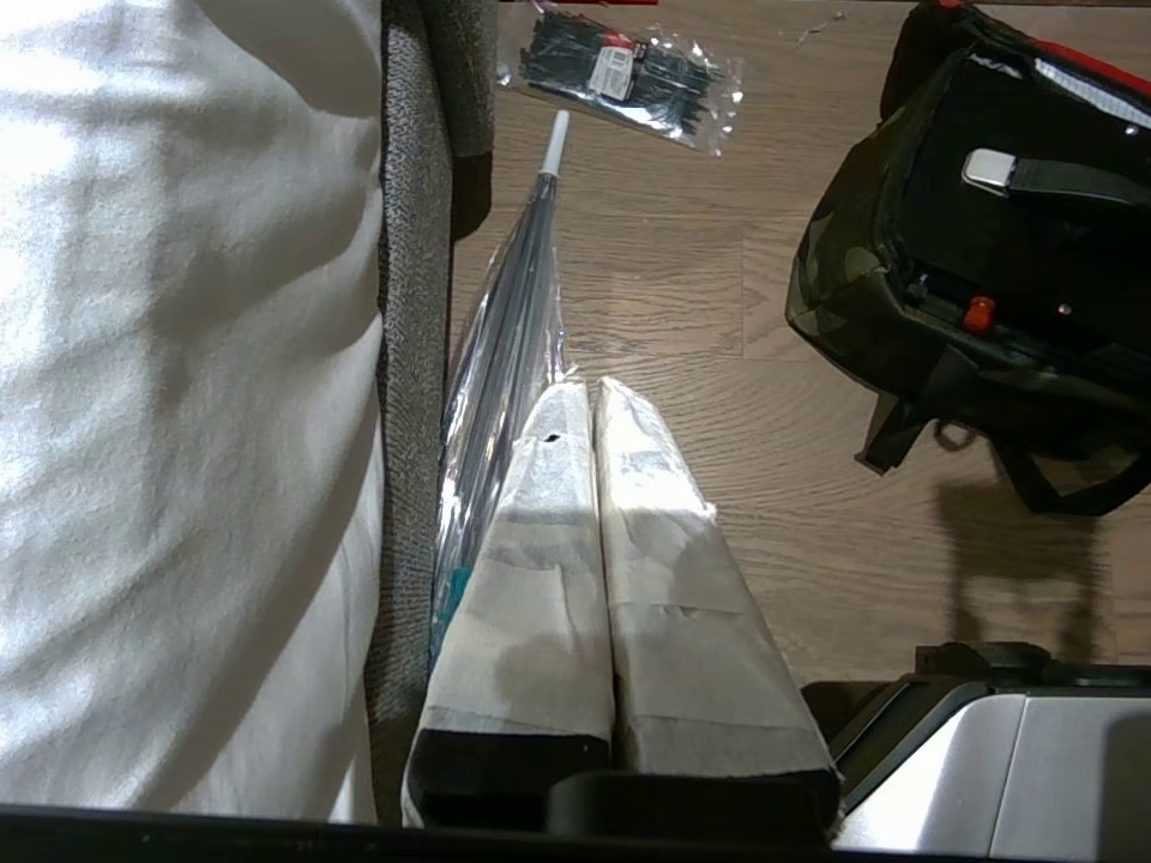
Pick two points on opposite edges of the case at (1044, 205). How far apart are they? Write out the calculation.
Physical span: about 35.8 cm
Edges: (1012, 484), (1063, 46)
Span in the image = sqrt((1063 - 1012)^2 + (484 - 46)^2) = 441 px
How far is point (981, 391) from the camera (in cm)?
62.0
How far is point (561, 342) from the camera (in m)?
0.716
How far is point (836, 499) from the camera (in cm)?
69.2
